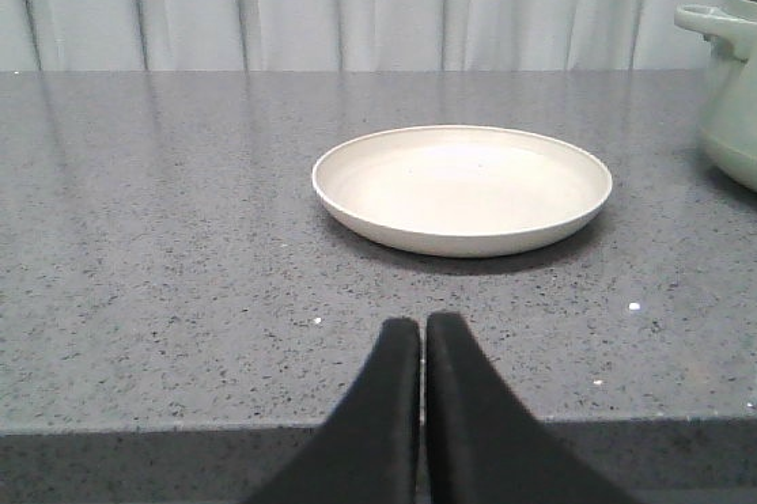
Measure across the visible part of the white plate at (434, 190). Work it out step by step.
True span ~ 18.8 cm
Opposite edges: (315, 190), (610, 190)
Span in the image = 610 - 315 = 295 px
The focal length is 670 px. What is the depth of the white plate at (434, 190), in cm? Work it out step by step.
Depth = focal length * true span / span in the image = 670 * 18.8 / 295 = 42.7 cm
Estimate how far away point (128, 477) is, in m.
0.274
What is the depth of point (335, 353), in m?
0.309
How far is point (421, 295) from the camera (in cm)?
35.3
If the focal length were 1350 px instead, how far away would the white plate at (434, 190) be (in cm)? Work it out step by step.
Depth = focal length * true span / span in the image = 1350 * 18.8 / 295 = 86.0 cm
